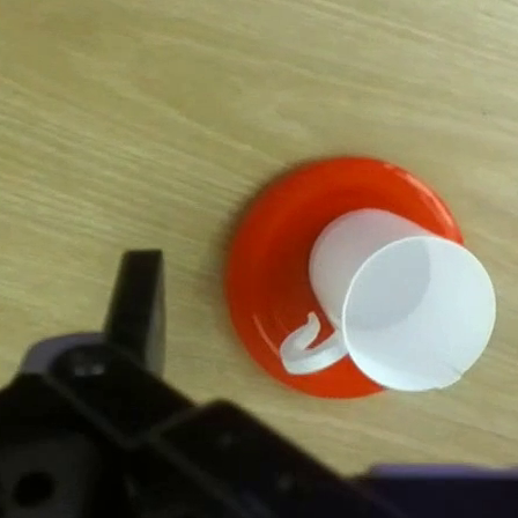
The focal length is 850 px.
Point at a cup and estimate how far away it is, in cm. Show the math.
Location: (404, 287)
Opposite edges: (372, 378), (422, 228)
Apparent size = √((422 - 372)² + (378 - 228)²) = 158 px
Actual size ≈ 7.3 cm
Distance from the camera = focal length × actual size / apparent size = 850 × 7.3 / 158 = 39.3 cm
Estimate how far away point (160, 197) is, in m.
0.458
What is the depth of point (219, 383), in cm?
48.3
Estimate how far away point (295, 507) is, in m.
0.082
